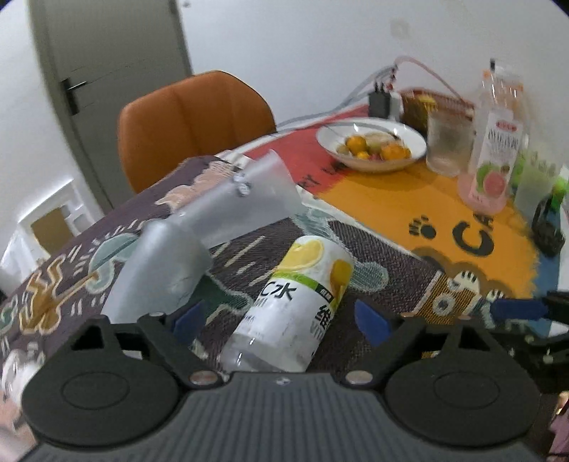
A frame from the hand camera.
Query: Point to an orange padded chair.
Result: (192,117)
Query: depth of the grey door
[m]
Result: ~1.015 m
